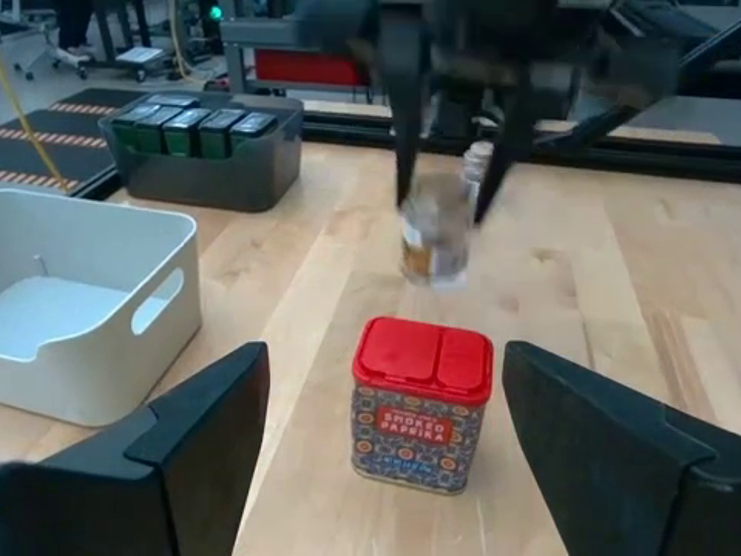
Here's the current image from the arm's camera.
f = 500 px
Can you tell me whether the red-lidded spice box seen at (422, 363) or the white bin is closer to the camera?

The red-lidded spice box, it seems.

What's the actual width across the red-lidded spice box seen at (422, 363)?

My estimate is 6.1 centimetres.

